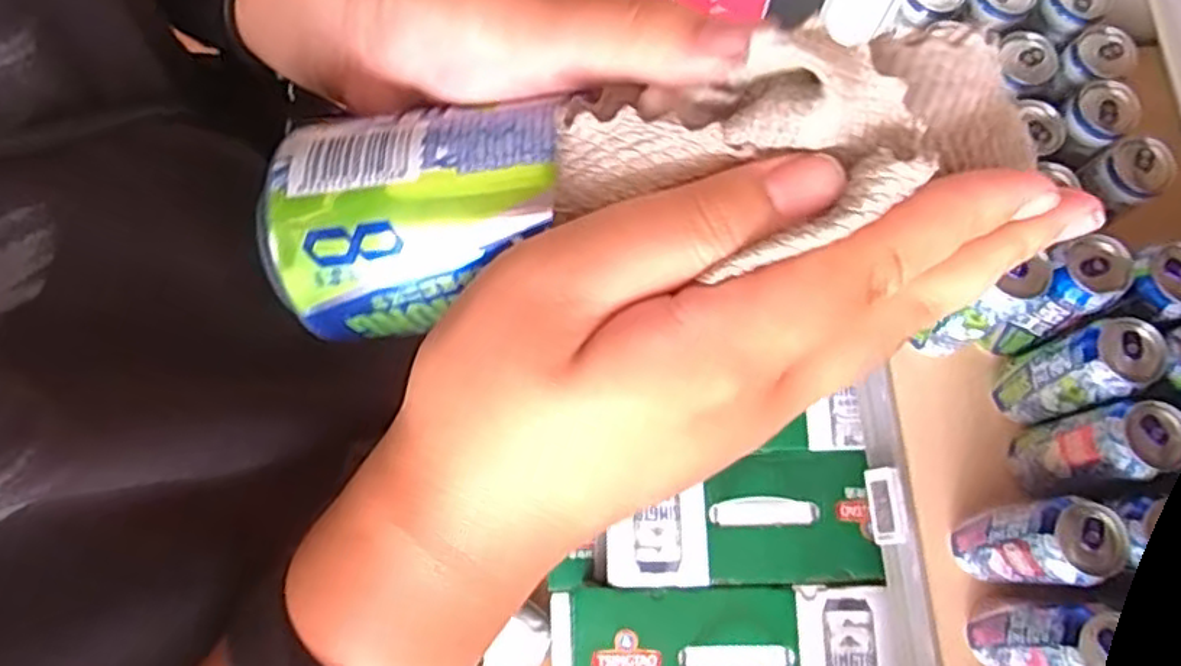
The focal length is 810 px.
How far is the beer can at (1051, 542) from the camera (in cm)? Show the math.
Opposite edges: (950, 542), (1129, 542)
True span ≈ 14.9 cm
Apparent span = 1129 - 950 = 179 px
Depth = focal length · true span / apparent span = 810 · 14.9 / 179 = 67.4 cm
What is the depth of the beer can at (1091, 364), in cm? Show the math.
Opposite edges: (991, 394), (1167, 342)
True span ≈ 16.2 cm
Apparent span = √((1167 - 991)² + (394 - 342)²) = 184 px
Depth = focal length · true span / apparent span = 810 · 16.2 / 184 = 71.3 cm
